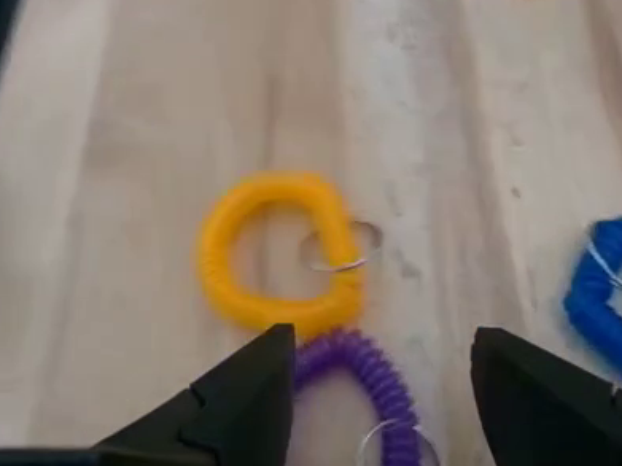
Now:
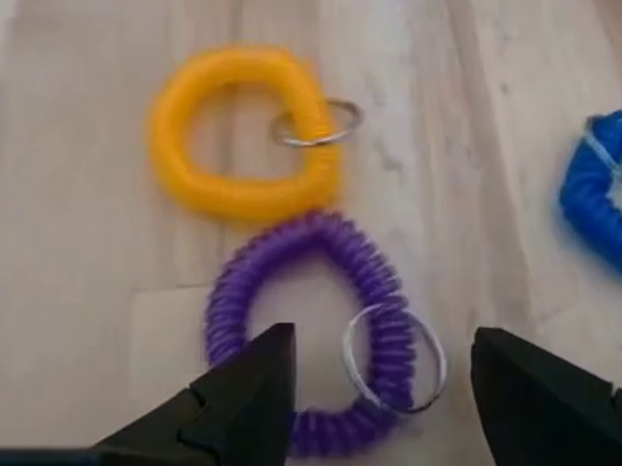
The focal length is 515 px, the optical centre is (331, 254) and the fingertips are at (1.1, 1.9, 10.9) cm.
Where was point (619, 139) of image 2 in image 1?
[621, 246]
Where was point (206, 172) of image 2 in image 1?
[245, 293]
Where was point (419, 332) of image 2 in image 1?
[426, 448]
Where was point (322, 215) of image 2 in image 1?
[343, 334]
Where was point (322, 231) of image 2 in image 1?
[343, 349]
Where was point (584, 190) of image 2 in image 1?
[587, 298]
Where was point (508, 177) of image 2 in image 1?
[518, 280]
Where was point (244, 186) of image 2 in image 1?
[277, 306]
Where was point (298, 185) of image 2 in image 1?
[323, 305]
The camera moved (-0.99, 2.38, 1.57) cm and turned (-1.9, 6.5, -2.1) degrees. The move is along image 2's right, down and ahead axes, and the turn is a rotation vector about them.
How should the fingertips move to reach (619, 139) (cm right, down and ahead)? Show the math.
Same point in image 1: (621, 246)
Lens distortion: small
Corrected for the turn = (621, 246) rotated by (1.9, -6.5, 2.1) degrees = (549, 239)
Disparity in y = 239 - 139 = 100 px
Pixels from centre = 239 - 254 = -15 px
Depth = (focal length · move down - pixels from centre · move ahead) / disparity = (515 · 2.38 - (-15) · 1.57) / 100 = (1225.7 - (-23.55)) / 100 = 1249.25 / 100 = 12.5 cm
Right of the camera = (x - centre x) · depth / focal length = (619 - 331) · 12.5 / 515 = 7.0 cm
Down from the camera = (y - centre y) · depth / focal length = (139 - 254) · 12.5 / 515 = -2.8 cm
Offset = (right, down, depth) - fingertips = (7.0, -2.8, 12.5) - (1.1, 1.9, 10.9) = (5.9, -4.7, 1.6) cm
Between the fingers? no
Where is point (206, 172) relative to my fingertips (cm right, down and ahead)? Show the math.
Same point in image 1: (245, 293)
Lens distortion: small
Corrected for the turn = (245, 293) rotated by (1.9, -6.5, 2.1) degrees = (183, 272)
Disparity in y = 272 - 172 = 100 px
Pixels from centre = 272 - 254 = 18 px
Depth = (focal length · move down - pixels from centre · move ahead) / disparity = (515 · 2.38 - 18 · 1.57) / 100 = (1225.7 - 28.26) / 100 = 1197.44 / 100 = 12.0 cm
Right of the camera = (x - centre x) · depth / focal length = (206 - 331) · 12.0 / 515 = -2.9 cm
Down from the camera = (y - centre y) · depth / focal length = (172 - 254) · 12.0 / 515 = -1.9 cm
Offset = (right, down, depth) - fingertips = (-2.9, -1.9, 12.0) - (1.1, 1.9, 10.9) = (-4.0, -3.8, 1.1) cm
Between the fingers? no
